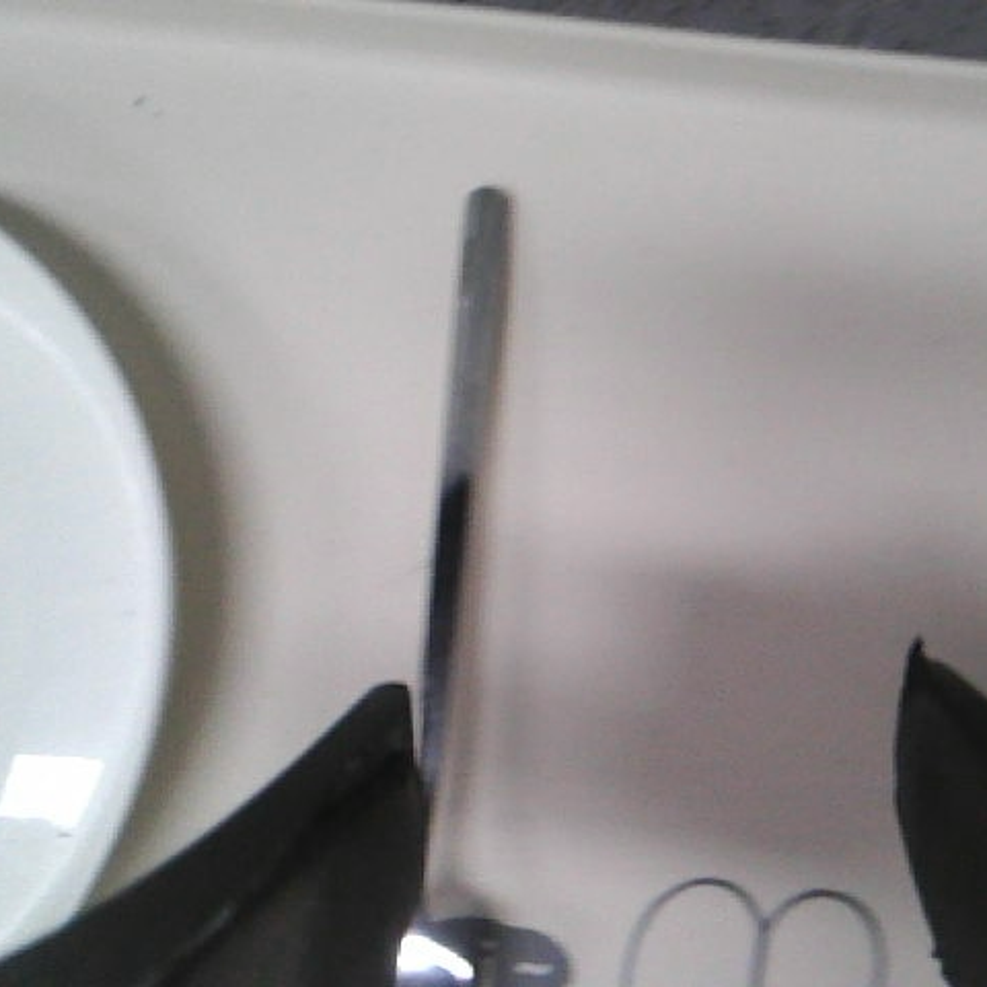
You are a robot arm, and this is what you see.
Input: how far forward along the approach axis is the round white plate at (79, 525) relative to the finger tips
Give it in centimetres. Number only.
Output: 8.1
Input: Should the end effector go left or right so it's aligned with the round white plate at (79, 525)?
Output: left
